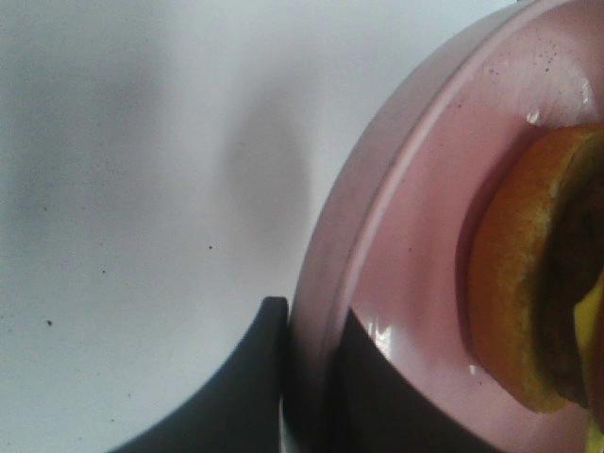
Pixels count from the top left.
> Of the spot at pixel (75, 256) and the pink plate @ (415, 237), which sits deeper in the scene?
The spot at pixel (75, 256).
> Of the spot at pixel (521, 432) and the burger @ (521, 284), which sits deeper in the scene?
The spot at pixel (521, 432).
> Of the spot at pixel (262, 160) and the spot at pixel (11, 320), which sits deeper in the scene?
The spot at pixel (262, 160).
> Of the spot at pixel (578, 370) and the spot at pixel (125, 101), which sits deeper in the scene?
The spot at pixel (125, 101).
> How far apart, point to point, are the pink plate @ (415, 237) and the spot at pixel (521, 432)?
Approximately 8.6 cm.
